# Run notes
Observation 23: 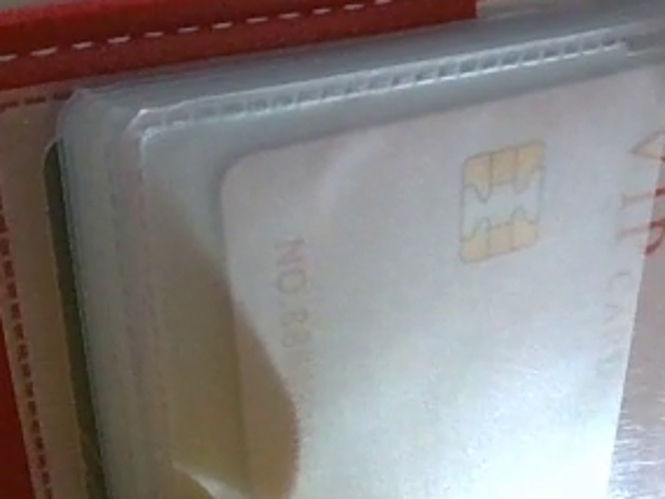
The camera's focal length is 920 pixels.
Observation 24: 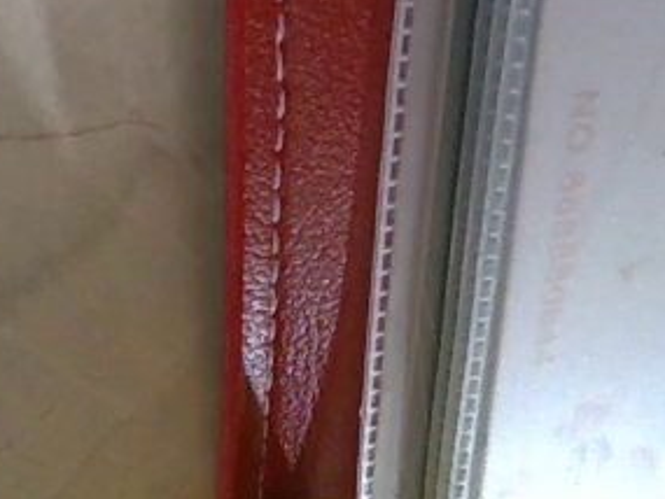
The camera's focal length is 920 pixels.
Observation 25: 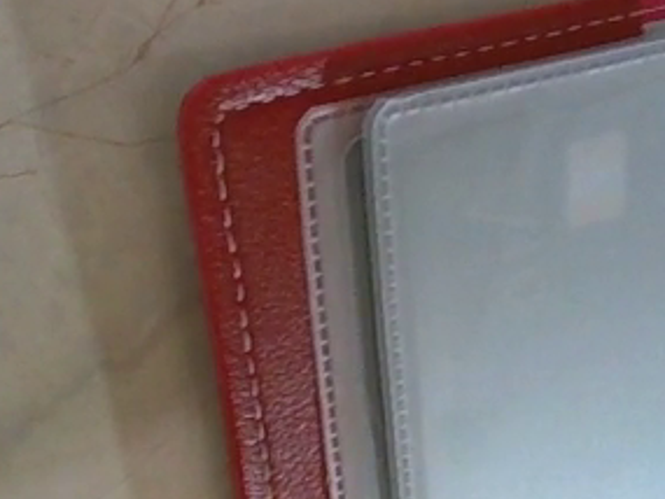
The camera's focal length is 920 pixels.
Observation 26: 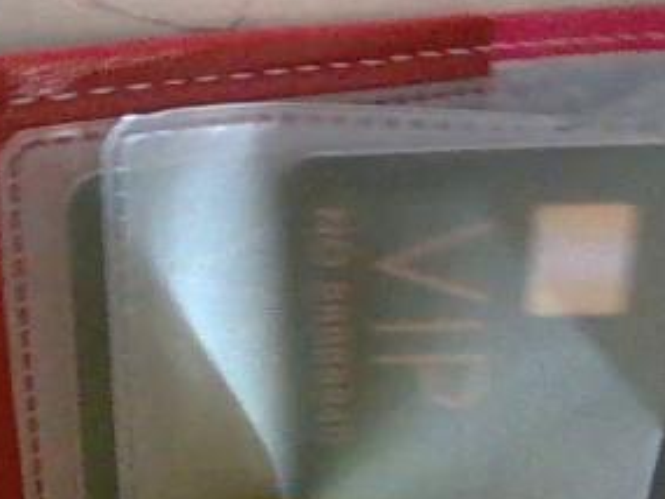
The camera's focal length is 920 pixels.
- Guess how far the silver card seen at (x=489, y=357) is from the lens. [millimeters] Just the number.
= 92
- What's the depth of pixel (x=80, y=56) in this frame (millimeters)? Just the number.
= 71
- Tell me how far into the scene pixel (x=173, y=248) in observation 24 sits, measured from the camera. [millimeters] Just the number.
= 78
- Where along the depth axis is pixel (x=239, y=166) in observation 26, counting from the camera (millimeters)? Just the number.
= 76
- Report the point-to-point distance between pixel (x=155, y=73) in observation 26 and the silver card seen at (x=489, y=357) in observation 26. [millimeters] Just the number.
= 43
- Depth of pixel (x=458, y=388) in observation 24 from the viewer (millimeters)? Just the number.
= 88
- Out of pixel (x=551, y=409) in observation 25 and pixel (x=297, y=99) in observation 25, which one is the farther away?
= pixel (x=551, y=409) in observation 25
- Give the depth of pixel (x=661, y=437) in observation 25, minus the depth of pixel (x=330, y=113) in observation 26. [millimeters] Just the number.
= 52
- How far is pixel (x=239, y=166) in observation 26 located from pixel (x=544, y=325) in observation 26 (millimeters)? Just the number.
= 36
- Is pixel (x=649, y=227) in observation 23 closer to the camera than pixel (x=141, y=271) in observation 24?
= No
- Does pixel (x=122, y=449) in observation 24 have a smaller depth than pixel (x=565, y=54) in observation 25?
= Yes
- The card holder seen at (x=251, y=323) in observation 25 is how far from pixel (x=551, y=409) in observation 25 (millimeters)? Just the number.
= 44
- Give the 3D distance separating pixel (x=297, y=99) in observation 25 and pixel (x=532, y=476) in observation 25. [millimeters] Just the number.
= 61
